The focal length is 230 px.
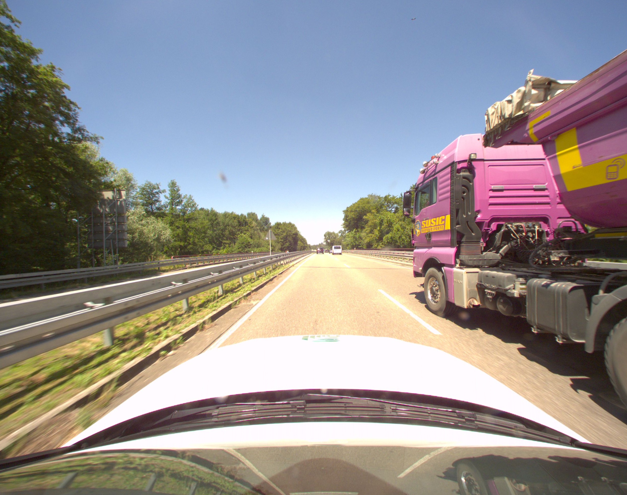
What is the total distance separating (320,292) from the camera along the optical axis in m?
7.53

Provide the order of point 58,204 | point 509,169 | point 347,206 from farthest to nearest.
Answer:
point 347,206 > point 58,204 > point 509,169

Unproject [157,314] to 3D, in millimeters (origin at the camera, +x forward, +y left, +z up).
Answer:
(5143, 3509, -1477)

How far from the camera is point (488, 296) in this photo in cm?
351

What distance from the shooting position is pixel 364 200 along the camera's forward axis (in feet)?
193

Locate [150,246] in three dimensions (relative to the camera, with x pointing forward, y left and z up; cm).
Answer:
(2500, 1788, -1)

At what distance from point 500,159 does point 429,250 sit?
2302 mm

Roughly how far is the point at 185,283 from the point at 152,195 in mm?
56846

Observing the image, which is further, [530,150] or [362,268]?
[362,268]

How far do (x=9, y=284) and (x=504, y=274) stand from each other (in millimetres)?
16854

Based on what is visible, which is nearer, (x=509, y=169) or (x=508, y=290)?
(x=508, y=290)

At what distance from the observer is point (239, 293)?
684cm

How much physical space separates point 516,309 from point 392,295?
365 cm

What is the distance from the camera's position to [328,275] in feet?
37.5

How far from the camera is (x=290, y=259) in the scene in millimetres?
24515

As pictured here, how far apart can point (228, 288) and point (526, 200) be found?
7705 millimetres

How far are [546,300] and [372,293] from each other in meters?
4.58

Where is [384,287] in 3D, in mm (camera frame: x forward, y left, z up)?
(8052, -2266, -1403)

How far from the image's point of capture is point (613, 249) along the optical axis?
260cm

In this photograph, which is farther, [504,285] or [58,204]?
[58,204]

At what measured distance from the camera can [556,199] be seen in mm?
3542

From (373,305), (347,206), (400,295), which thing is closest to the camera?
(373,305)

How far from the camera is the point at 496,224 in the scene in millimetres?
3529
